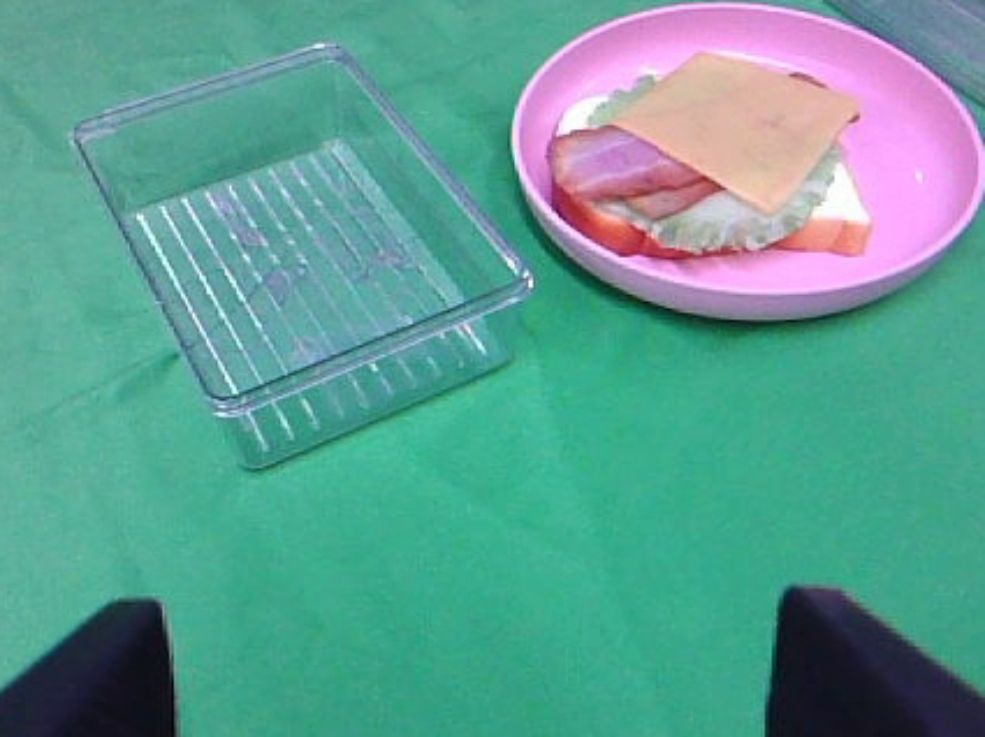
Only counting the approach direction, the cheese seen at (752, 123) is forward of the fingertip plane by 42 centimeters.
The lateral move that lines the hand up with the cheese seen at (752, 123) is 13 centimeters right.
